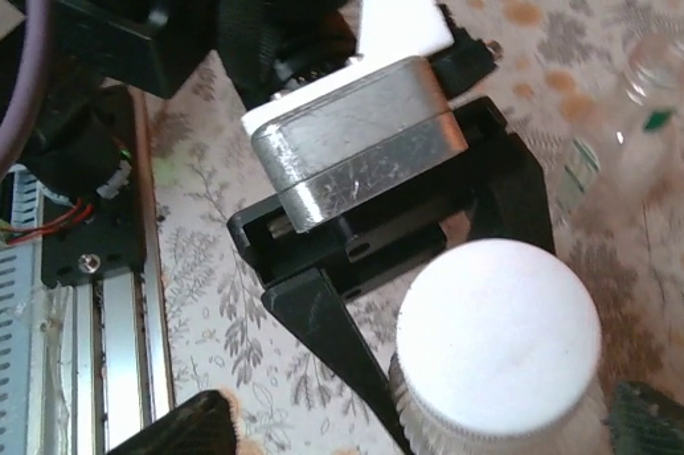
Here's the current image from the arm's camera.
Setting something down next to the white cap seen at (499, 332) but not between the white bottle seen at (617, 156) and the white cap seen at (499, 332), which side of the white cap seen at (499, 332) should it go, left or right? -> Left.
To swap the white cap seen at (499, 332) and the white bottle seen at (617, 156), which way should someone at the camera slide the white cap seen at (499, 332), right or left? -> Right.
